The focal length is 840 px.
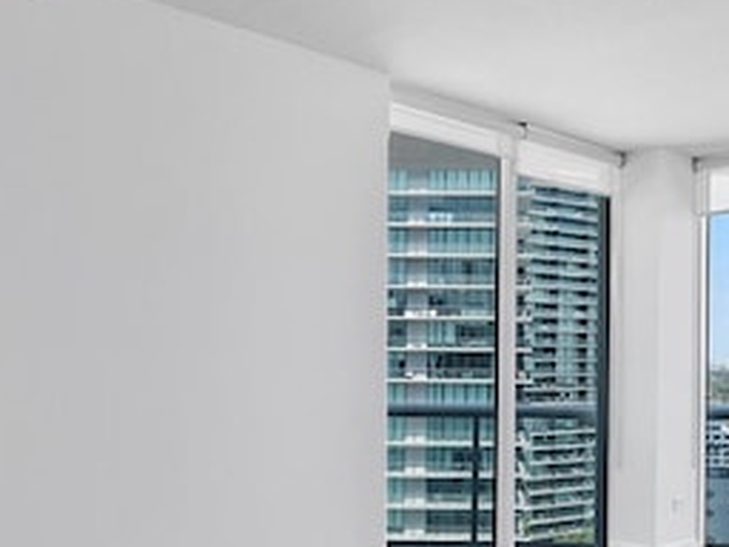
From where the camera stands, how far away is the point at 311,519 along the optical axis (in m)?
3.63

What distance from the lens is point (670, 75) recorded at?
12.5ft

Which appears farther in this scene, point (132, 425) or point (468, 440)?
point (468, 440)

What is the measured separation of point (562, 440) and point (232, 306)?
2643 mm

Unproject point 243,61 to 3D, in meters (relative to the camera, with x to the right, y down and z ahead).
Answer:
(-0.46, -0.83, 3.56)

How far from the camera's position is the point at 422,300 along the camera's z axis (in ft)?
14.8

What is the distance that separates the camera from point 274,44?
3658 mm

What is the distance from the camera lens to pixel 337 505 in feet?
12.2

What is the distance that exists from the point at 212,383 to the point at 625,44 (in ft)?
7.07

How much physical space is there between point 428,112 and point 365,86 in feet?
1.64

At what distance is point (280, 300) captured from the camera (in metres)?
3.61

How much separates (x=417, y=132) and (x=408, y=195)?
0.34 meters

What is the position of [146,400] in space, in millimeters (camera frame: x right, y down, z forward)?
(-779, 478, 3227)

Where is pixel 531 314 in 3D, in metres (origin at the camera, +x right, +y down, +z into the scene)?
(1.02, 0.26, 4.97)

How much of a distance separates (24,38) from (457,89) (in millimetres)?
1954

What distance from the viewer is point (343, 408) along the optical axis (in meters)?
3.77

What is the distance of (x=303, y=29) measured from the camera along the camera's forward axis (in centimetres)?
353

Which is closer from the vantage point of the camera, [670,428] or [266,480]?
[266,480]

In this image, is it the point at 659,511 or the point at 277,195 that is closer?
the point at 277,195

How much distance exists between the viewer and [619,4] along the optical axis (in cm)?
304

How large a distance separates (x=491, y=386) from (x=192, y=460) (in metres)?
1.89
